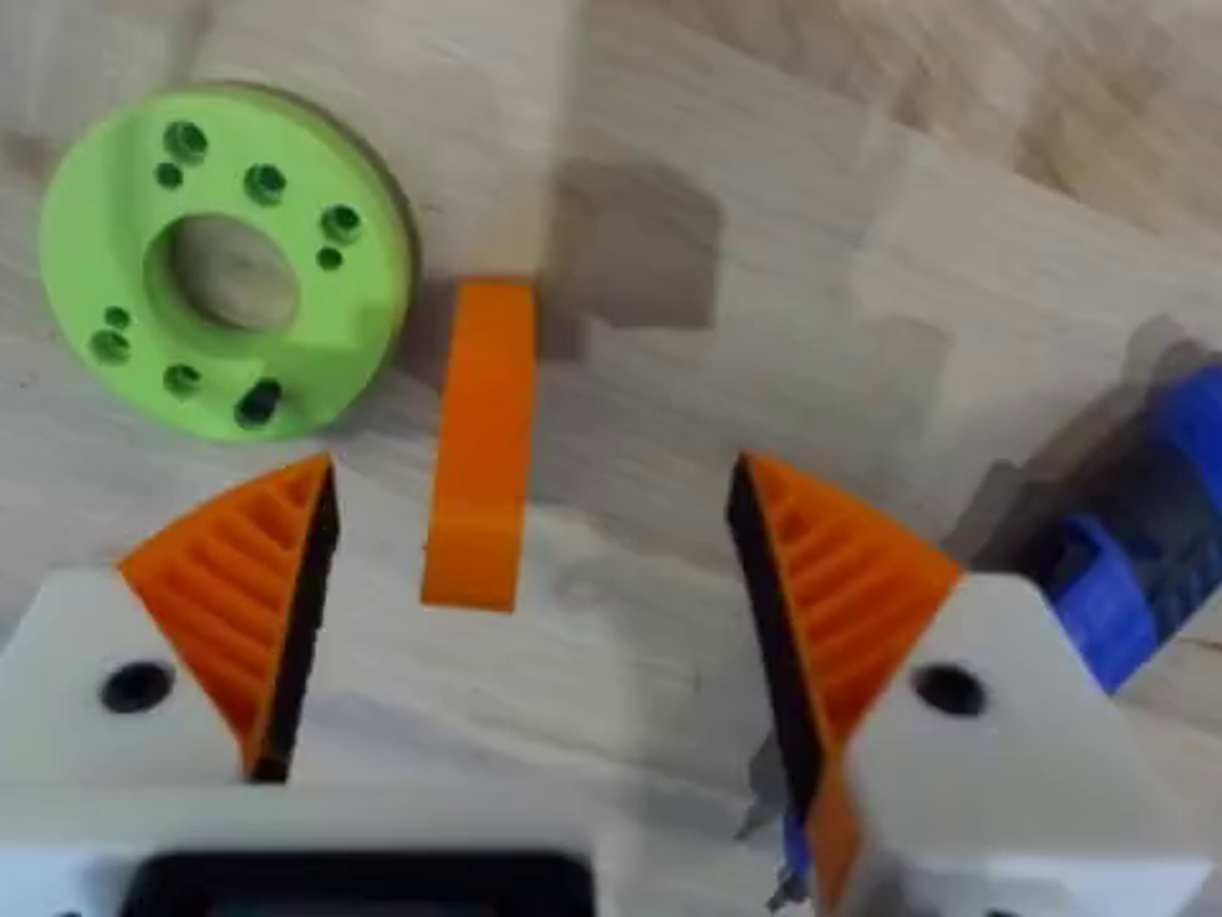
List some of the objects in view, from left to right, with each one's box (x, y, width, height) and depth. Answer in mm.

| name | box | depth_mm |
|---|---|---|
| green plastic disc | [41, 87, 374, 354] | 210 |
| orange plastic block | [420, 280, 115, 331] | 190 |

